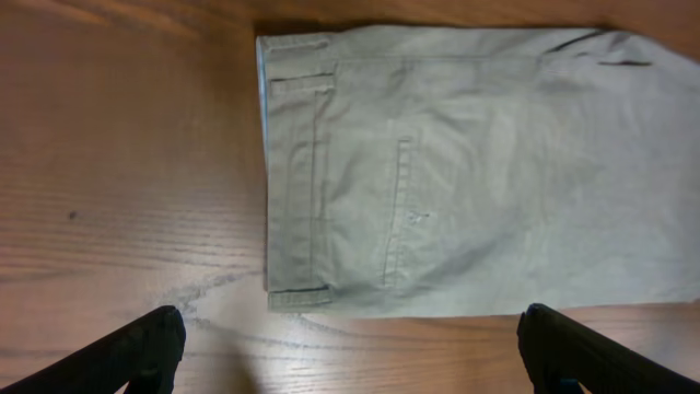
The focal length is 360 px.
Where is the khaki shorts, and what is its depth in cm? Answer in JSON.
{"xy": [482, 152], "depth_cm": 32.4}
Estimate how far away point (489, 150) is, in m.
0.327
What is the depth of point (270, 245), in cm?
29.7
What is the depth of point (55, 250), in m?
0.258
